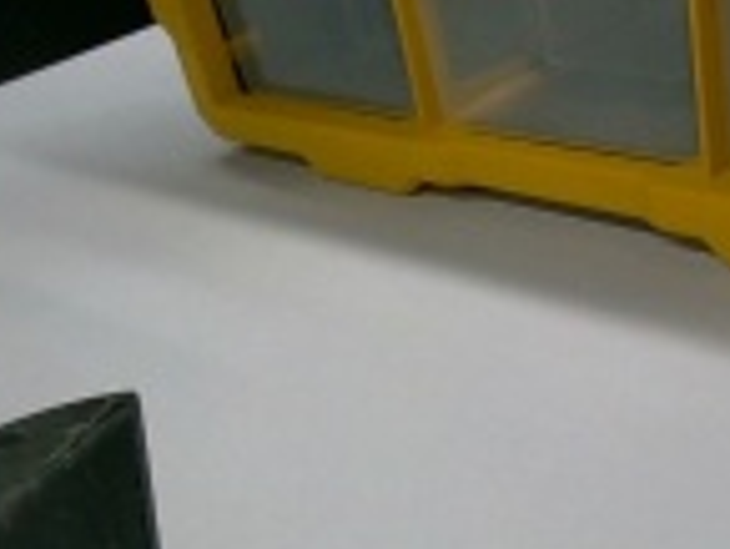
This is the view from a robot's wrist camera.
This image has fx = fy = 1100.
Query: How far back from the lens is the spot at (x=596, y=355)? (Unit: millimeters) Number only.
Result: 296
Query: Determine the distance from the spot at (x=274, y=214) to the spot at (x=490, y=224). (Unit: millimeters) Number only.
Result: 94
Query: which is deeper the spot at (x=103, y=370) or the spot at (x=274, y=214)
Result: spot at (x=274, y=214)
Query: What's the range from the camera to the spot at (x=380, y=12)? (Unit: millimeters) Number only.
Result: 407
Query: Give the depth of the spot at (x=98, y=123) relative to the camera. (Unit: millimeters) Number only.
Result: 591
